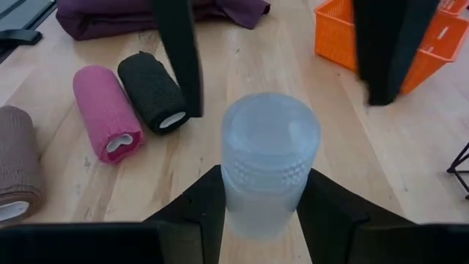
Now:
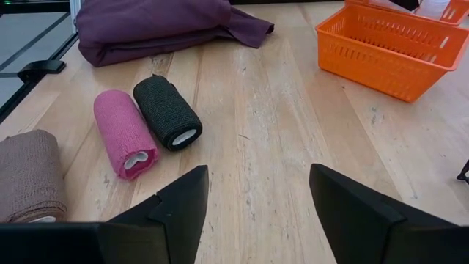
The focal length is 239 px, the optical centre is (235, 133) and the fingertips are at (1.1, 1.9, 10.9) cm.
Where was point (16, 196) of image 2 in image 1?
out of view
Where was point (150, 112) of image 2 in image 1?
[136, 92]
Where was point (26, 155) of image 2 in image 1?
out of view
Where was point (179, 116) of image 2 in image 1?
[167, 97]
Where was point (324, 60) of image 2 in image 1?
[321, 44]
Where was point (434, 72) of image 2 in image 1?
[433, 62]
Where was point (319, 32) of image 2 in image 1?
[317, 14]
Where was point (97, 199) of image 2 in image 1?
[76, 184]
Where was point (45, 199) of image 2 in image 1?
[16, 183]
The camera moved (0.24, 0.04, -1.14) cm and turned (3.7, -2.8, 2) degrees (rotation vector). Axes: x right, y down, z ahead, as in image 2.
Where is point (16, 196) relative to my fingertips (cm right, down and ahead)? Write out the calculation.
Same point in image 1: out of view, so can't triangulate
Depth ≈ 17.5 cm
Right of the camera ≈ -16.2 cm
Down from the camera ≈ 4.6 cm
Offset = (right, down, depth) - fingertips = (-16.2, 4.6, 17.5) - (1.1, 1.9, 10.9) = (-17.3, 2.7, 6.6) cm
Between the fingers? no
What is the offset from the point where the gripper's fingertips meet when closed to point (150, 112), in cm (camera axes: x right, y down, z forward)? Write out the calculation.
Same point in image 1: (136, 92)
Lens distortion: small
Corrected for the turn = (136, 92) rotated by (-3.7, 2.8, -2) degrees = (149, 112)
Shift in x = 149 - 150 = -1 px, too small to triangulate
Depth ≈ 24.2 cm
Right of the camera = (x - centre x) × depth / focal length = (150 - 235) × 24.2 / 239 = -8.6 cm
Down from the camera = (y - centre y) × depth / focal length = (112 - 133) × 24.2 / 239 = -2.1 cm
Offset = (right, down, depth) - fingertips = (-8.6, -2.1, 24.2) - (1.1, 1.9, 10.9) = (-9.7, -4.0, 13.3) cm
Between the fingers? no
